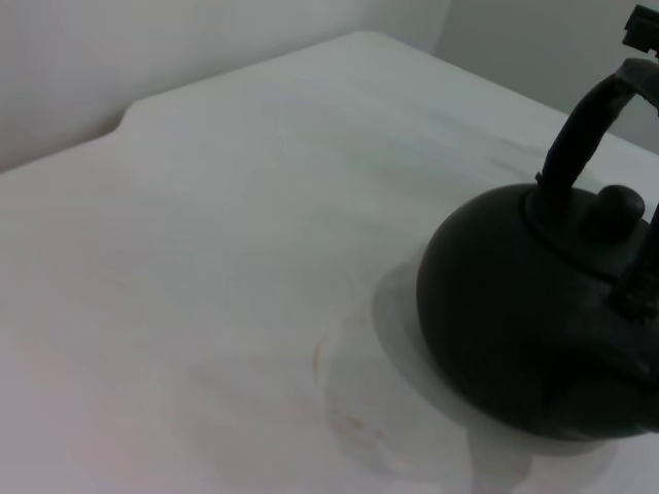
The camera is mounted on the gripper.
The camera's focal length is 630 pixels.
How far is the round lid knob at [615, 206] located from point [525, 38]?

23.0 inches.

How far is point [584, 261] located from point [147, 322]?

7.7 inches.

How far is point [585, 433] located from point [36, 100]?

14.1 inches.

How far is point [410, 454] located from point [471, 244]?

3.8 inches.

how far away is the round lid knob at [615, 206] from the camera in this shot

10.3 inches.

